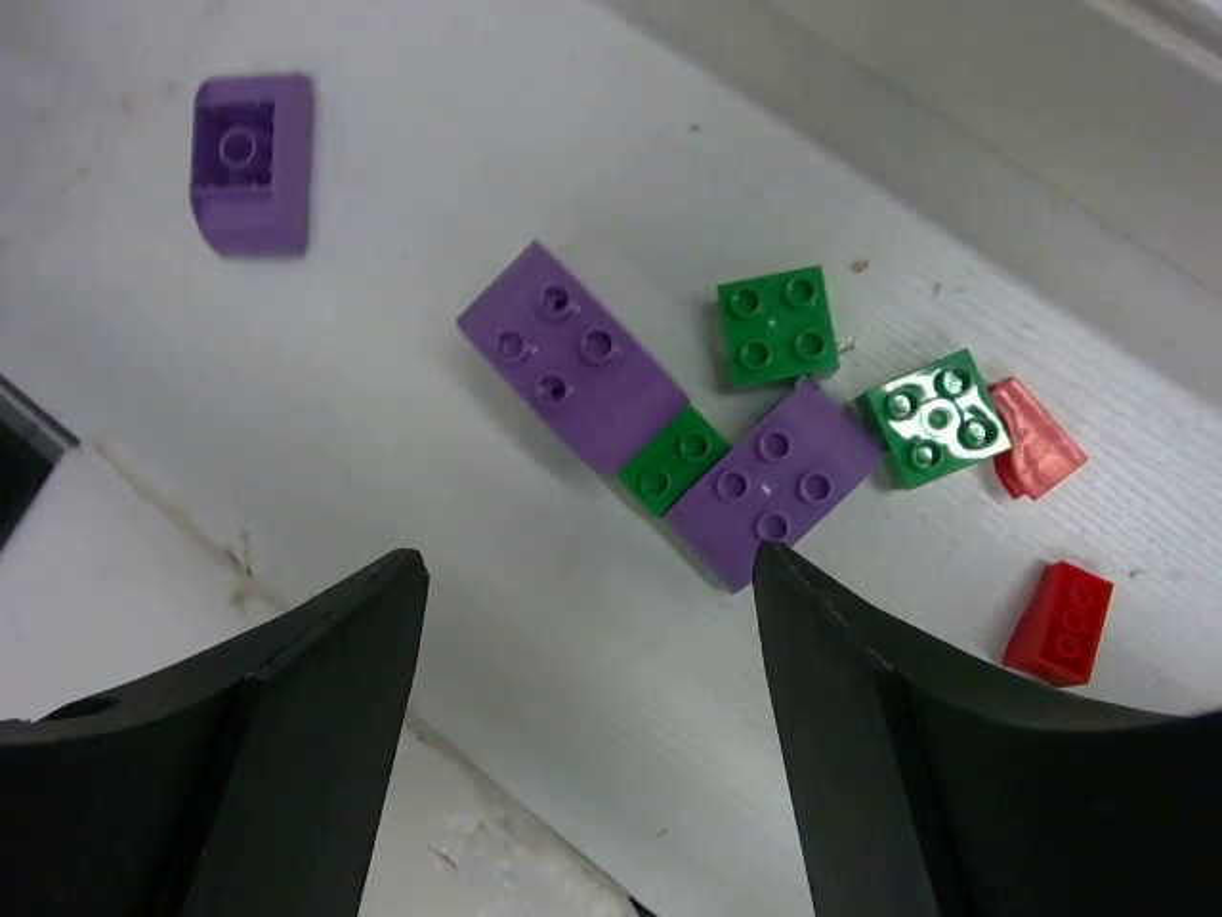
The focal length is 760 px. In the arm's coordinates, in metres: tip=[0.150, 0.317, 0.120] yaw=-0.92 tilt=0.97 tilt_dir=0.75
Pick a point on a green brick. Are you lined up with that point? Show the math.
Green brick: at (690, 447)
Going straight down, the gripper lands at: (645, 550)
Offset right in the image ~ 0.017 m
Offset up in the image ~ 0.030 m
Image right, in the arm's axes = (cos(yaw), sin(yaw)) = (cos(-0.92), sin(-0.92)) = (0.606, -0.796)
Image up, in the arm's axes = (-sin(yaw), cos(yaw)) = (0.796, 0.606)
Move = offset right * image right + offset up * image up = 0.017 * (0.606, -0.796) + 0.030 * (0.796, 0.606) = (0.034, 0.005) m
Goal = tip + move = (0.150, 0.317) + (0.034, 0.005) = (0.184, 0.322) m
Length of the move = sqrt(0.034**2 + 0.005**2) = 0.034 m
Lined up (within 0.02 m)? 0.034 >= 0.02, so no
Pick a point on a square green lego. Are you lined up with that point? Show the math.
Square green lego: at (774, 316)
Going straight down, the gripper lands at: (645, 550)
Offset right in the image ~ 0.042 m
Offset up in the image ~ 0.068 m
Image right, in the arm's axes = (cos(yaw), sin(yaw)) = (cos(-0.92), sin(-0.92)) = (0.606, -0.796)
Image up, in the arm's axes = (-sin(yaw), cos(yaw)) = (0.796, 0.606)
Move = offset right * image right + offset up * image up = 0.042 * (0.606, -0.796) + 0.068 * (0.796, 0.606) = (0.080, 0.008) m
Goal = tip + move = (0.150, 0.317) + (0.080, 0.008) = (0.230, 0.325) m
Length of the move = sqrt(0.080**2 + 0.008**2) = 0.080 m
Lined up (within 0.02 m)? 0.080 >= 0.02, so no
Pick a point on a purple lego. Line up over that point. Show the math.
Purple lego: at (575, 363)
Going straight down, the gripper lands at: (645, 550)
Offset right in the image ~ -0.011 m
Offset up in the image ~ 0.048 m
Image right, in the arm's axes = (cos(yaw), sin(yaw)) = (cos(-0.92), sin(-0.92)) = (0.606, -0.796)
Image up, in the arm's axes = (-sin(yaw), cos(yaw)) = (0.796, 0.606)
Move = offset right * image right + offset up * image up = -0.011 * (0.606, -0.796) + 0.048 * (0.796, 0.606) = (0.032, 0.038) m
Goal = tip + move = (0.150, 0.317) + (0.032, 0.038) = (0.182, 0.355) m
Length of the move = sqrt(0.032**2 + 0.038**2) = 0.050 m
Lined up to begin with (within 0.02 m)? 0.050 >= 0.02, so no
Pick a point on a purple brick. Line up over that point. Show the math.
Purple brick: at (252, 144)
Going straight down, the gripper lands at: (645, 550)
Offset right in the image ~ -0.125 m
Offset up in the image ~ 0.135 m
Image right, in the arm's axes = (cos(yaw), sin(yaw)) = (cos(-0.92), sin(-0.92)) = (0.606, -0.796)
Image up, in the arm's axes = (-sin(yaw), cos(yaw)) = (0.796, 0.606)
Move = offset right * image right + offset up * image up = -0.125 * (0.606, -0.796) + 0.135 * (0.796, 0.606) = (0.032, 0.181) m
Goal = tip + move = (0.150, 0.317) + (0.032, 0.181) = (0.182, 0.498) m
Length of the move = sqrt(0.032**2 + 0.181**2) = 0.184 m
Lined up to begin with (within 0.02 m)? 0.184 >= 0.02, so no
